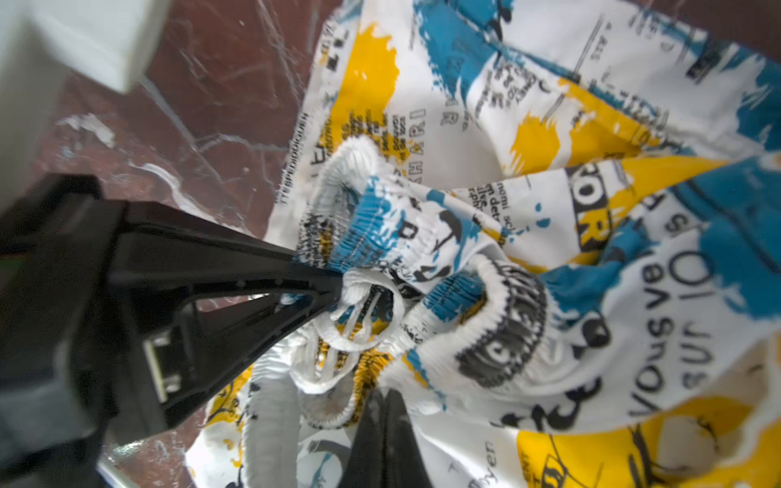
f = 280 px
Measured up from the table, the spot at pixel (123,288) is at 11cm.
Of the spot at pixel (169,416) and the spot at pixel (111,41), the spot at pixel (111,41) is higher.
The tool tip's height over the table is 7cm.
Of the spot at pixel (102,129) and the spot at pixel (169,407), the spot at pixel (102,129) is lower.
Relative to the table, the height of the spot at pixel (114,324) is 11cm.
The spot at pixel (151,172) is 0cm above the table.
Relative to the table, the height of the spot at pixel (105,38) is 12cm.
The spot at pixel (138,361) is 10cm above the table.
